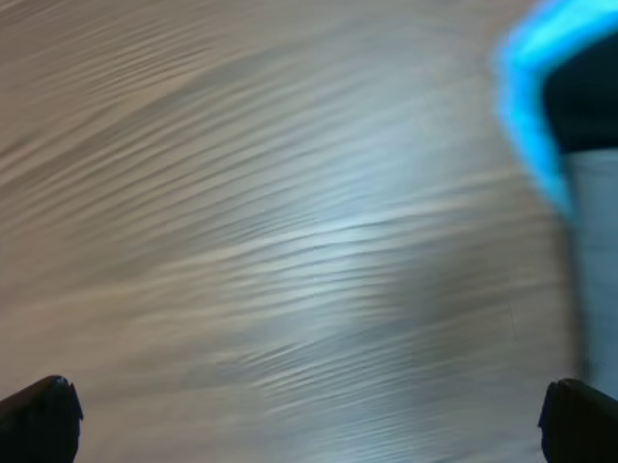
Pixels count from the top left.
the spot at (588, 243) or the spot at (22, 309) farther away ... the spot at (22, 309)
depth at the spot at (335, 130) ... 0.321 meters
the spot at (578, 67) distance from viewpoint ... 0.279 meters
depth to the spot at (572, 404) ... 0.085 meters
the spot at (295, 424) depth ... 0.332 meters
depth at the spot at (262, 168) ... 0.331 meters
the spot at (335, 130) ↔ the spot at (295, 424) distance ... 0.196 meters
